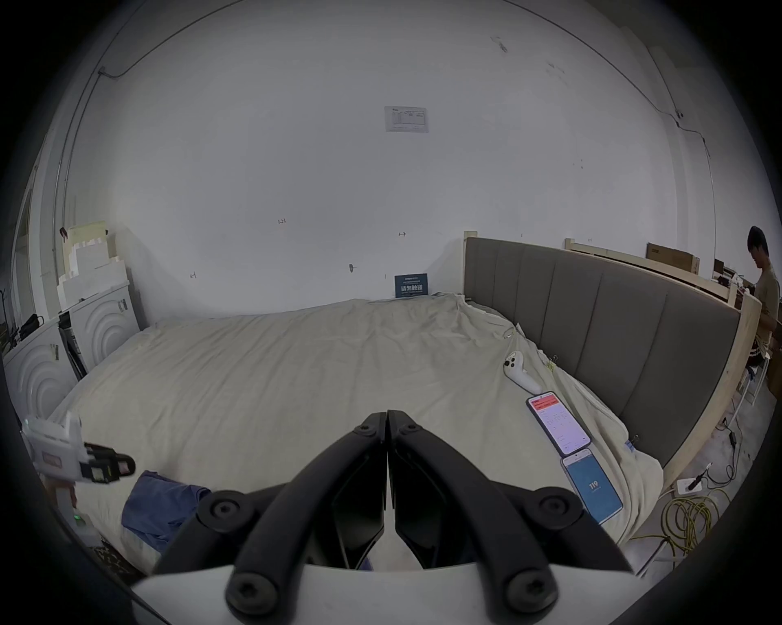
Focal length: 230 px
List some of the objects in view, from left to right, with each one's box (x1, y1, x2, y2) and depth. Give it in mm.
- white paper notice: [384, 107, 428, 133], 917 mm
- dark blue sign card: [395, 273, 428, 298], 1231 mm
- white game controller: [503, 351, 543, 395], 492 mm
- smartphone: [526, 392, 591, 457], 337 mm

